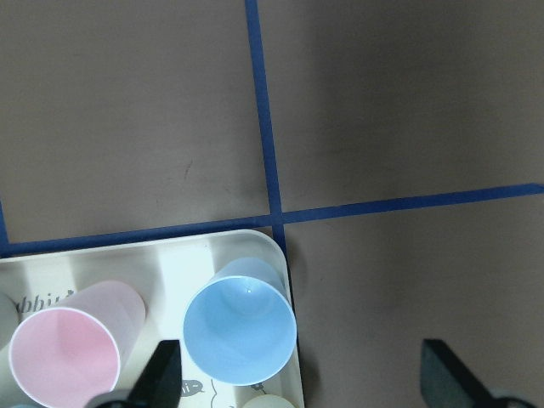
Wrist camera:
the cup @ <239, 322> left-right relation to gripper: left
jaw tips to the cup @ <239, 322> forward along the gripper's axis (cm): 16.9
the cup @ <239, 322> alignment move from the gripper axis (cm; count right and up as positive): -4.3, -6.1
